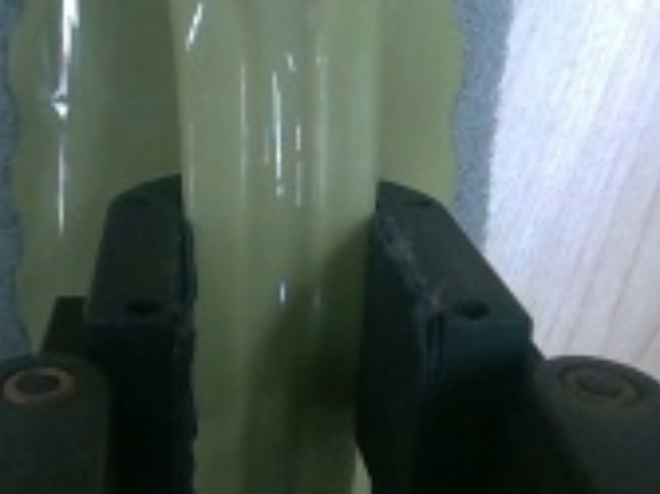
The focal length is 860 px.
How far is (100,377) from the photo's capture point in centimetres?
7.2

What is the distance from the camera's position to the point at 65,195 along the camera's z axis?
103 millimetres

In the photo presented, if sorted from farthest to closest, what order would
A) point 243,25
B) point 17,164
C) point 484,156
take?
1. point 484,156
2. point 17,164
3. point 243,25

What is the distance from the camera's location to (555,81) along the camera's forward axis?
210 mm

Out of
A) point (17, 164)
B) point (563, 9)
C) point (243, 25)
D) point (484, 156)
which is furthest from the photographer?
point (563, 9)

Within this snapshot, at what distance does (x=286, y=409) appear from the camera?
0.314 feet

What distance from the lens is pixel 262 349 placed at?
0.093m

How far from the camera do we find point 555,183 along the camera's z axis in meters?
0.214

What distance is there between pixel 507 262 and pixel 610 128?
0.039 meters

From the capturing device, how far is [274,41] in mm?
86

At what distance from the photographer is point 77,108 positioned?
0.098 metres

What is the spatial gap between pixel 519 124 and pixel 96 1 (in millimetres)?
136

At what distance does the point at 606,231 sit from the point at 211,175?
0.492 ft

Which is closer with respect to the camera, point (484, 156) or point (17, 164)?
point (17, 164)

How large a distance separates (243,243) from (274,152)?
0.033 ft

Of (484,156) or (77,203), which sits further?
(484,156)

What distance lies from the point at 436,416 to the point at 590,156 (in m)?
0.147

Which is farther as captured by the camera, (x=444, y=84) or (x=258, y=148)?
(x=444, y=84)

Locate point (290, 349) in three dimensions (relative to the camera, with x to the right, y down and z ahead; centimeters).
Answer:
(-0.5, 1.1, 9.4)

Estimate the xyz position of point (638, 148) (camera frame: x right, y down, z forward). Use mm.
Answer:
(71, -23, 214)

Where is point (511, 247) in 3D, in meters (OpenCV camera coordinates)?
(0.042, 0.000, 0.216)

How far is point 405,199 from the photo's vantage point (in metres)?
0.099
